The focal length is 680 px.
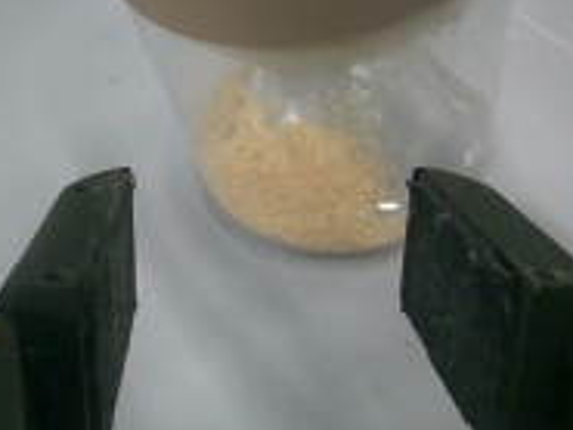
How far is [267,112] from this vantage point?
198 millimetres

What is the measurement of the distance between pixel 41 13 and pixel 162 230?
114mm

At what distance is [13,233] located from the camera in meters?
0.191

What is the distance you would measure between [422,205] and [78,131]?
13.9 cm

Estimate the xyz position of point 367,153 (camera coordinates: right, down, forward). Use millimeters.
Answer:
(21, -17, 184)

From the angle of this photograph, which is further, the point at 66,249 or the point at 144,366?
the point at 144,366

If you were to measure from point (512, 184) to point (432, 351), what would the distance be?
89 millimetres

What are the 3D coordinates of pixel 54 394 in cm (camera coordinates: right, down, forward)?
(-2.5, 1.9, 7.1)

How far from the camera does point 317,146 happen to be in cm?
18.7

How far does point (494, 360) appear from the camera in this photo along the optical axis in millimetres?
81

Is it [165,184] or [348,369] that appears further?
[165,184]

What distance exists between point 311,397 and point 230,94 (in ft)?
0.312

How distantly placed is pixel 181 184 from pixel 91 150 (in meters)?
0.034

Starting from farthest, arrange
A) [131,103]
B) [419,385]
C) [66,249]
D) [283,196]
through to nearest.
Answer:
[131,103], [283,196], [419,385], [66,249]

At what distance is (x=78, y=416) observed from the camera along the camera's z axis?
0.237 feet

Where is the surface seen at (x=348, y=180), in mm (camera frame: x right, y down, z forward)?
(16, -9, 178)

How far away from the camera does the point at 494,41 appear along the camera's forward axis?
0.200 metres

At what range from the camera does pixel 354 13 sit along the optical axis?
101 millimetres

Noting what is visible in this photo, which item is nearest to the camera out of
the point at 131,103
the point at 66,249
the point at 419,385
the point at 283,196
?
the point at 66,249

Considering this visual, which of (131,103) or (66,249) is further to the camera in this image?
(131,103)

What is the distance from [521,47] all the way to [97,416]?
166 mm

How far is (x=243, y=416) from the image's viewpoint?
0.155 metres

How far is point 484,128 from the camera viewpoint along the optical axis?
0.608 feet
